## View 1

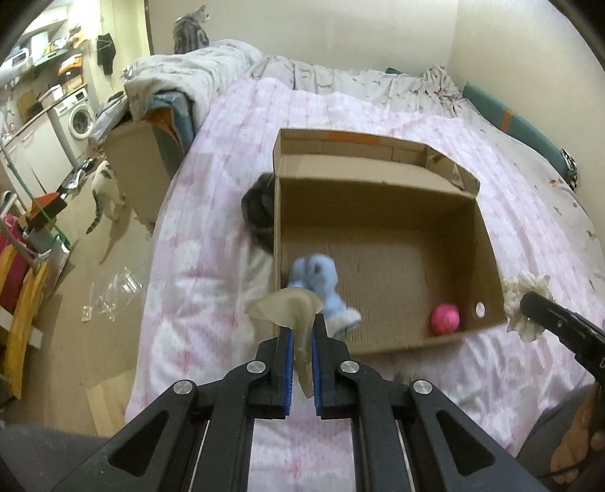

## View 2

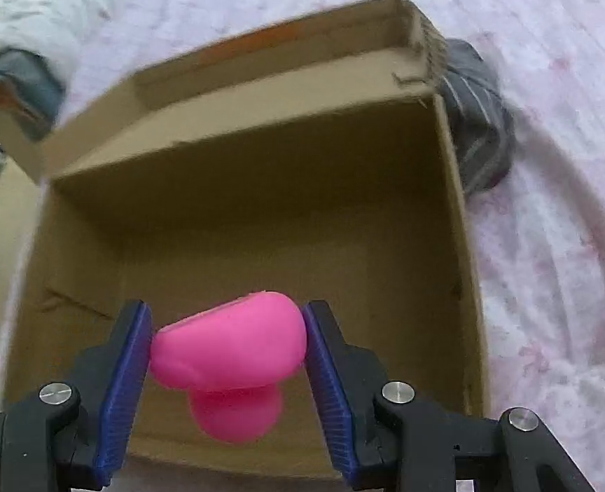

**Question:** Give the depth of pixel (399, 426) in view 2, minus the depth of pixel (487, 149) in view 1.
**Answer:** -58.3 cm

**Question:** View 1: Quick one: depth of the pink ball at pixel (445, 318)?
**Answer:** 26.8 cm

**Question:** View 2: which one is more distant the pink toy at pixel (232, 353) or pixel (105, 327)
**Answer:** pixel (105, 327)

